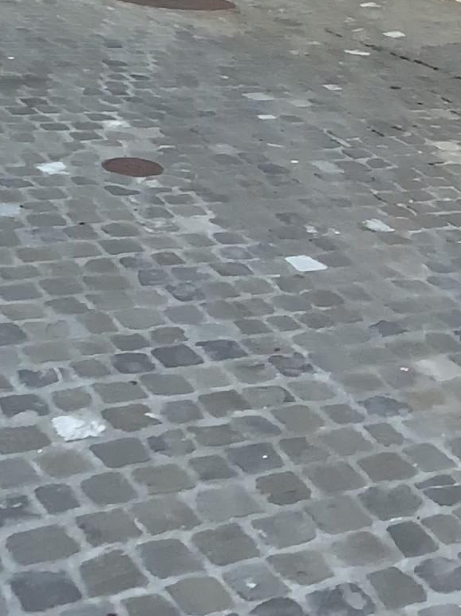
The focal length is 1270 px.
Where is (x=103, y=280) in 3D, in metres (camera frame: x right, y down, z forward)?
(-0.30, -0.07, 3.04)

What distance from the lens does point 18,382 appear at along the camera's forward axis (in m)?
2.54

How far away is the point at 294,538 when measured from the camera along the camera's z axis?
2.17 m

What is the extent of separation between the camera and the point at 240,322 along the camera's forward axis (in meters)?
2.93

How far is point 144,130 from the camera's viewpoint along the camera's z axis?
414cm

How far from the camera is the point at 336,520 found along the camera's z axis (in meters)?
2.23

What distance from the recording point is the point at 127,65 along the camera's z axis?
486cm

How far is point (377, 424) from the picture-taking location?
2.57 m

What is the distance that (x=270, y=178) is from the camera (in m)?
3.88

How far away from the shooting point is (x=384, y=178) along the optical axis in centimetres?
403
